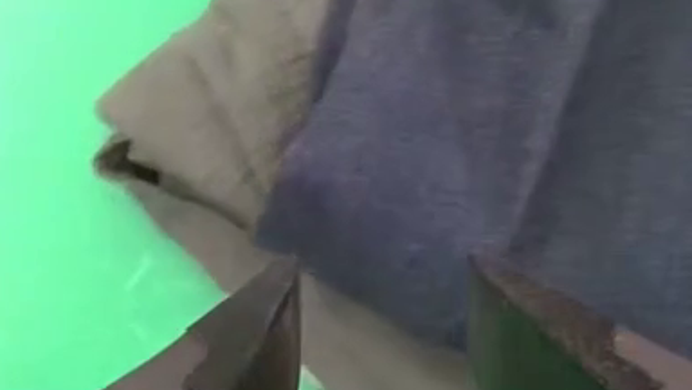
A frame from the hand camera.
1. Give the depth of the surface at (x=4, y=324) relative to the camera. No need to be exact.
26 cm
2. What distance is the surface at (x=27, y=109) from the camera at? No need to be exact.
27 cm
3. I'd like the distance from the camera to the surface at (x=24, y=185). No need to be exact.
27 cm
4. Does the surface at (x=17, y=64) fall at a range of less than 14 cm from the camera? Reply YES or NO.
NO
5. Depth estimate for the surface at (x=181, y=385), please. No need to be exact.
6 cm
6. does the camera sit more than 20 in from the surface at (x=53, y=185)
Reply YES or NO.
NO
